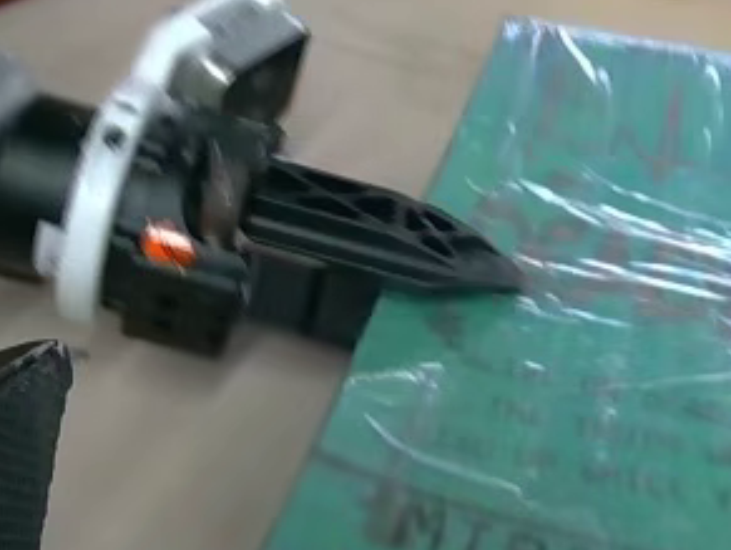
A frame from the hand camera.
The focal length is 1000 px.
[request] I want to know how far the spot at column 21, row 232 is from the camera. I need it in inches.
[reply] Somewhere near 9.8 inches.
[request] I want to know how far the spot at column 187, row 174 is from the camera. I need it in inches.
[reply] Somewhere near 9.8 inches.
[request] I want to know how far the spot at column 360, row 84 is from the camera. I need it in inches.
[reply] Somewhere near 16.2 inches.
